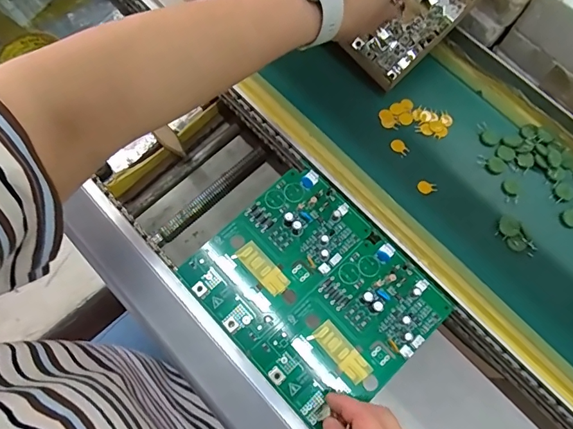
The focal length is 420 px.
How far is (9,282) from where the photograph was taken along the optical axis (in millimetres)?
282

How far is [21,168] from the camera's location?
0.734 ft

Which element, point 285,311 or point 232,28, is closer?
point 232,28

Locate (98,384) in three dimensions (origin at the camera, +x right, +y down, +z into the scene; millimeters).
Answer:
(-123, 112, 276)

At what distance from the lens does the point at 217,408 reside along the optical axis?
0.35 metres

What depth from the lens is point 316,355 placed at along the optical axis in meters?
0.36

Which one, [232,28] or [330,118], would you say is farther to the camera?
[330,118]

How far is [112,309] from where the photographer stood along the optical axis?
1.962 feet

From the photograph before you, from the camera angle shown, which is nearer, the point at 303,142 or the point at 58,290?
the point at 303,142

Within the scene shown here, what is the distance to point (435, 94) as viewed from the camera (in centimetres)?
42.8

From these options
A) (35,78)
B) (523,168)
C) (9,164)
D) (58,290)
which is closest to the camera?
(9,164)

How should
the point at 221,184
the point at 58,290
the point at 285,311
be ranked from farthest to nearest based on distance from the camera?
the point at 58,290
the point at 221,184
the point at 285,311

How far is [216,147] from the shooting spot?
1.605 ft

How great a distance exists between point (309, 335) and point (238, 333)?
6.1 centimetres

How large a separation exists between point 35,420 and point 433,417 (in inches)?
14.34

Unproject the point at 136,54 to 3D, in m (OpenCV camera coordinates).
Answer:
(-0.099, -0.105, 0.277)

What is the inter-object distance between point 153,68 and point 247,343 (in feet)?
0.75

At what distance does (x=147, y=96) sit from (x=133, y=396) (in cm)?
21.0

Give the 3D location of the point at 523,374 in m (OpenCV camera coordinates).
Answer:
(0.201, 0.136, 0.357)

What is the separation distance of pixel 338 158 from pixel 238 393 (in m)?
0.23

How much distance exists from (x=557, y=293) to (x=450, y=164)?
14.7cm

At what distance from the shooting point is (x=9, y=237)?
0.24 metres

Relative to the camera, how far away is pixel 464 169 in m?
0.40
